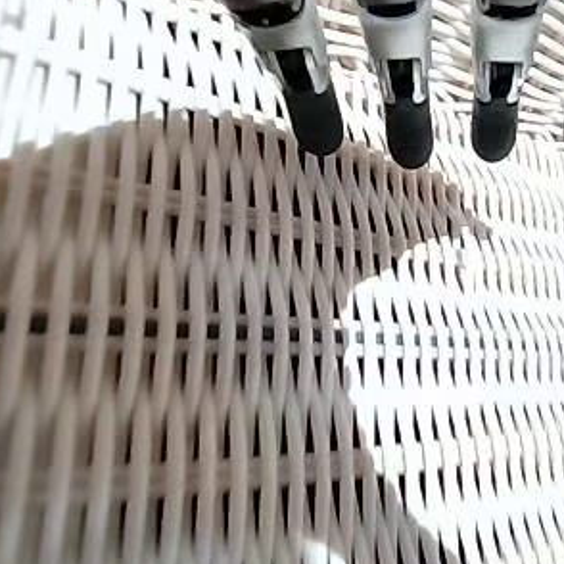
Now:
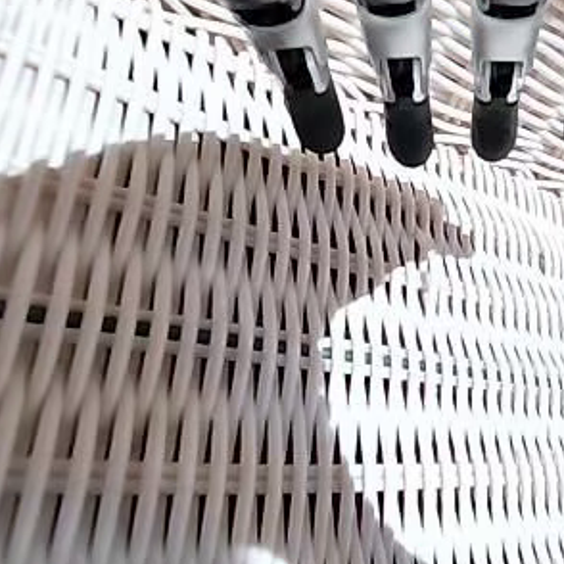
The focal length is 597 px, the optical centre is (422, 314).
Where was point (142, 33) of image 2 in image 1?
[171, 25]
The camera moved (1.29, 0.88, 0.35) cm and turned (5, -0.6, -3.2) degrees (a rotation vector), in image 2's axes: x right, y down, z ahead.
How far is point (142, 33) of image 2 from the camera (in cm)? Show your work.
In image 1: (171, 25)
Lens distortion: small
Corrected for the turn = (171, 25) rotated by (-5, 0.6, 3.2) degrees = (202, 75)
Shift in x = 202 - 142 = 60 px
Pixels from centre = 202 - 422 = -220 px
Depth = (focal length * move right - pixels from centre * move ahead) / shift = (597 * 1.29 - (-220) * 0.35) / 60 = (770.13 - (-77)) / 60 = 847.13 / 60 = 14.1 cm
